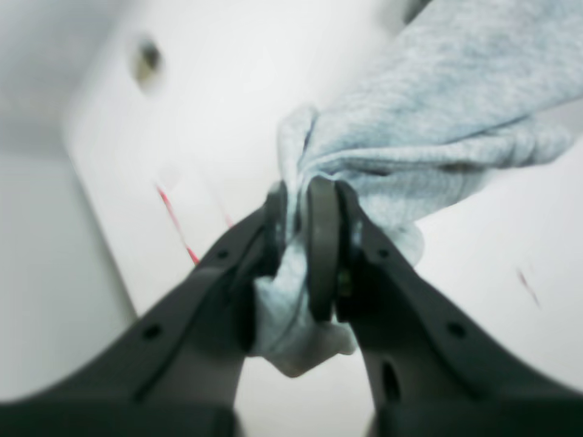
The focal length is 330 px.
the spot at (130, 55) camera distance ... 0.546 m
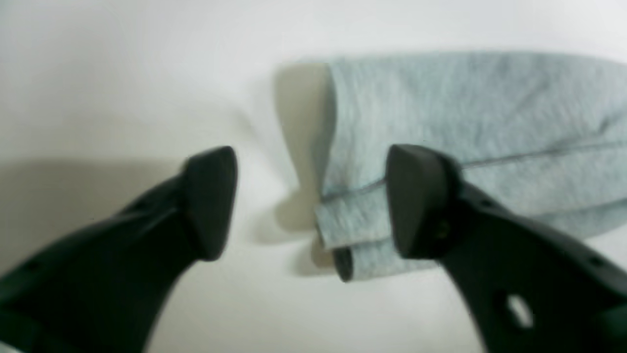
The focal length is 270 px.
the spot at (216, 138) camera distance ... 0.186 m
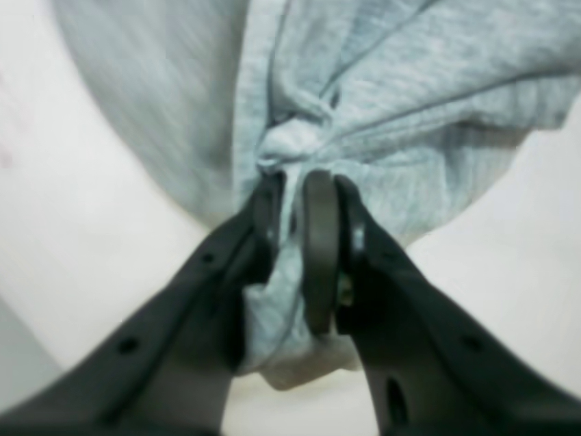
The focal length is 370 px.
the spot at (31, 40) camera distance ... 0.257 m
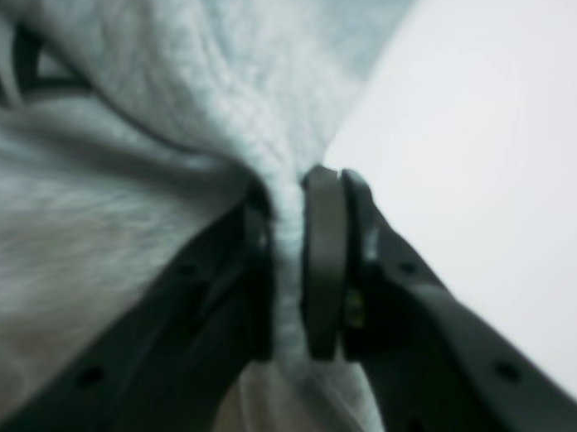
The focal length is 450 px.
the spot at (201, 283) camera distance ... 0.083 m
